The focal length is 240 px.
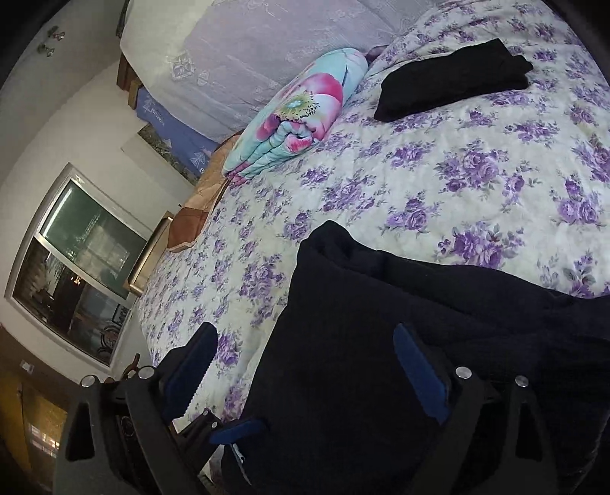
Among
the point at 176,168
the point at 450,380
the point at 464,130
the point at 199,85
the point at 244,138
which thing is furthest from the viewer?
the point at 176,168

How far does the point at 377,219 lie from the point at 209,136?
119.7 cm

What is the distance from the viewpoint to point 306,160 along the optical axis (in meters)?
0.404

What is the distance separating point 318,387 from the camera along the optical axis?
0.144 metres

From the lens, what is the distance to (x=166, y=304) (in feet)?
1.804

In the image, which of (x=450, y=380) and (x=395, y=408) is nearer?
(x=450, y=380)

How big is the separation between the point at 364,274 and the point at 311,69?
0.644m

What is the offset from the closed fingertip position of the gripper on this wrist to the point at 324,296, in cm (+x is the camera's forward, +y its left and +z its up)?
(3.4, -1.1, 1.0)

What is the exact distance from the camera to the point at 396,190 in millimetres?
232

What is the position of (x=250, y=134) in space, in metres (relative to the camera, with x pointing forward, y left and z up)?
(0.606, 0.166, 0.367)

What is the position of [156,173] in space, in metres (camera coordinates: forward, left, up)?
(1.455, 1.169, 0.664)

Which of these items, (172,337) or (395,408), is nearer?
(395,408)

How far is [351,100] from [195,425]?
687 mm

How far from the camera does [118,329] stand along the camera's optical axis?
4.918 feet

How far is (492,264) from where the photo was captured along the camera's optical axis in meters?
0.120

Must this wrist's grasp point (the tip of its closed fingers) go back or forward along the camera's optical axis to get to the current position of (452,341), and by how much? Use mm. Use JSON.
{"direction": "back", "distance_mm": 27}

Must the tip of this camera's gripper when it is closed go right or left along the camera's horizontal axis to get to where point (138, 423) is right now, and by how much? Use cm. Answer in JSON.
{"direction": "left", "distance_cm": 4.9}

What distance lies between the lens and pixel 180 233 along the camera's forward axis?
0.784 meters

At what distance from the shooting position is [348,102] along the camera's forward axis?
19.24 inches

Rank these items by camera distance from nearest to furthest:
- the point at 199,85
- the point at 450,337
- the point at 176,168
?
the point at 450,337
the point at 199,85
the point at 176,168

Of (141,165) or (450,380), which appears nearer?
(450,380)

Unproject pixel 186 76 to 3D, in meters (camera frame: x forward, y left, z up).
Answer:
(0.699, 0.536, 0.815)

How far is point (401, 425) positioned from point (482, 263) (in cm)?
11.6

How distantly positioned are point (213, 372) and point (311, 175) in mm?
324

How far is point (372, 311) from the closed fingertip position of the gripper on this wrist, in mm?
40

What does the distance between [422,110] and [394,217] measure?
21.4cm

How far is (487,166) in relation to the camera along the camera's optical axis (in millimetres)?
156
